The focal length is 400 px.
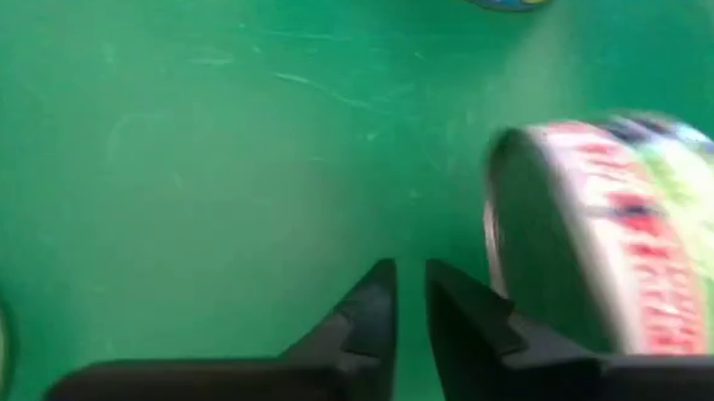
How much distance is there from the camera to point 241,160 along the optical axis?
0.484 ft

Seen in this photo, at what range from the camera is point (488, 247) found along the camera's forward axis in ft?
0.483

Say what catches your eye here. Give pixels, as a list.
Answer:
- tin (629, 231)

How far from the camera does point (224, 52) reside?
159 millimetres

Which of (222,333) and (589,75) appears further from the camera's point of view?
(589,75)

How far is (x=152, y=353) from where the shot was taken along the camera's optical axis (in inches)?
4.97

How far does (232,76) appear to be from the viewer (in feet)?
0.514

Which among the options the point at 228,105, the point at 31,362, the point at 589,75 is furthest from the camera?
the point at 589,75

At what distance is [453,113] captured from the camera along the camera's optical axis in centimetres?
16.5

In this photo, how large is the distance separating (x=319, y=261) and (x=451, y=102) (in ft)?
0.279

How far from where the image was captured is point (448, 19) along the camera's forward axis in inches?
7.02

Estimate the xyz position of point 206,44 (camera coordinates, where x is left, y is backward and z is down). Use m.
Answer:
(0.058, -0.159, -0.060)

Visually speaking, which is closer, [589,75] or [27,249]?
[27,249]

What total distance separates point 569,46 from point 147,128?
0.184 meters

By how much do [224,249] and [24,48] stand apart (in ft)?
0.338

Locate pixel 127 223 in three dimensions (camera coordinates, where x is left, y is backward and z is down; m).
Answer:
(0.076, -0.136, 0.008)

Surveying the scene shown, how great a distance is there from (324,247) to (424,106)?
71 mm

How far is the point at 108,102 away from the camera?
147mm
